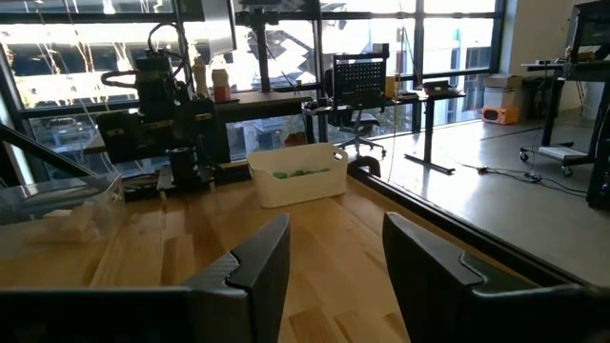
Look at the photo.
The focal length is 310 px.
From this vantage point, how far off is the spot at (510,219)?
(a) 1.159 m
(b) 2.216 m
(b) 2.216 m
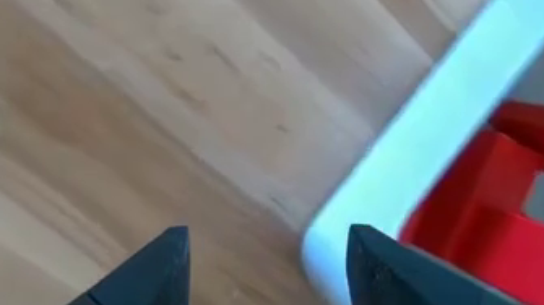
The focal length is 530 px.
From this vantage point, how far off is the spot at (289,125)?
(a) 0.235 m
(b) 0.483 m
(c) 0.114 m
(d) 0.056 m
(a) 0.235 m
